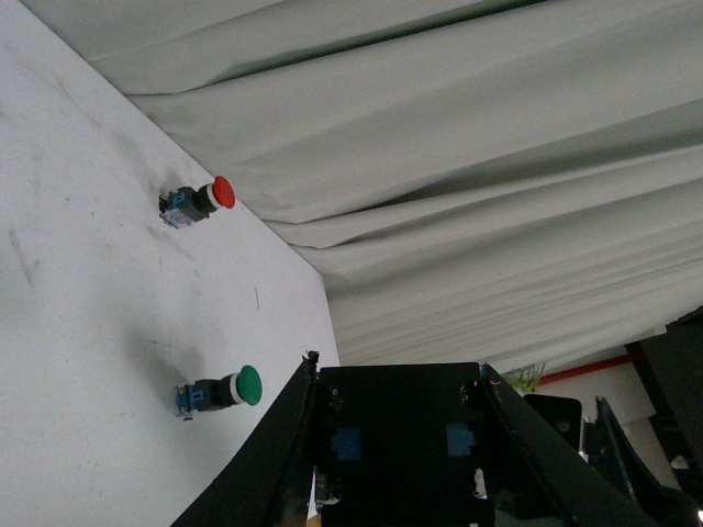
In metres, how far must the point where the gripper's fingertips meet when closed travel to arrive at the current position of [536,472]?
0.041

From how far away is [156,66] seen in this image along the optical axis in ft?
1.419

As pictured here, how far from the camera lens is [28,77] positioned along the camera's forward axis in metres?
0.354

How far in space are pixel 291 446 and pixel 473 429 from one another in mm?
35

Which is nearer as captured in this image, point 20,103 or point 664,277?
point 20,103

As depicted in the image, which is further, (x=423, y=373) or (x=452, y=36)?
(x=452, y=36)

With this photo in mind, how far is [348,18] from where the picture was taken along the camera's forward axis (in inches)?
16.00

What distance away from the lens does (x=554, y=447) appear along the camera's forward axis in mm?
72

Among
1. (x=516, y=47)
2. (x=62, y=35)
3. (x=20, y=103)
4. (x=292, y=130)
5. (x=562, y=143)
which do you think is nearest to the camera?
(x=20, y=103)

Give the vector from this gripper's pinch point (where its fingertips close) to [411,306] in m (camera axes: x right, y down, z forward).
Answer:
(0.144, 0.077, 1.045)

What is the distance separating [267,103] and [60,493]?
0.407 metres

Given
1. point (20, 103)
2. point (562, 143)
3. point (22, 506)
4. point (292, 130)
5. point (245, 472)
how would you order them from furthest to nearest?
point (562, 143) > point (292, 130) > point (20, 103) > point (22, 506) > point (245, 472)

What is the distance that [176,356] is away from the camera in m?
0.434

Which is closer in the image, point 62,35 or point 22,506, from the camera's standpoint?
point 22,506

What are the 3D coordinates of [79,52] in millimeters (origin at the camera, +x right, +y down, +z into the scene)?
(-262, -208, 416)

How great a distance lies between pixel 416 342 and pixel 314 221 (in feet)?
2.655

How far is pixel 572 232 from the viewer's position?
0.961 m

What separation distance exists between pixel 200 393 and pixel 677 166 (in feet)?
2.789

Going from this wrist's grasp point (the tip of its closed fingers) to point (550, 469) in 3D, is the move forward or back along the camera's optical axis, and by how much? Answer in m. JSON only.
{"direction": "back", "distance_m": 0.034}

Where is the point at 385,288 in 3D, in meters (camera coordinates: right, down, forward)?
(0.079, 0.046, 1.071)

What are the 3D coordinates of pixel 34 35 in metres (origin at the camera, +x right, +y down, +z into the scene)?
(-0.273, -0.201, 0.374)

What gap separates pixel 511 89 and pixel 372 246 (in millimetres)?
414

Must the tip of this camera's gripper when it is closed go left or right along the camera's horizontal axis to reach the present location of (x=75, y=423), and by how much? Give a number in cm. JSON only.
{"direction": "left", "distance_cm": 20.3}

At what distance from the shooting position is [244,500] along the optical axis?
0.199ft

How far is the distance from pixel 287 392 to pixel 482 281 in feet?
3.313

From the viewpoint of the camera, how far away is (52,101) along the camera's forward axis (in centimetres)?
37.1

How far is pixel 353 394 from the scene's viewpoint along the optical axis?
0.280 feet
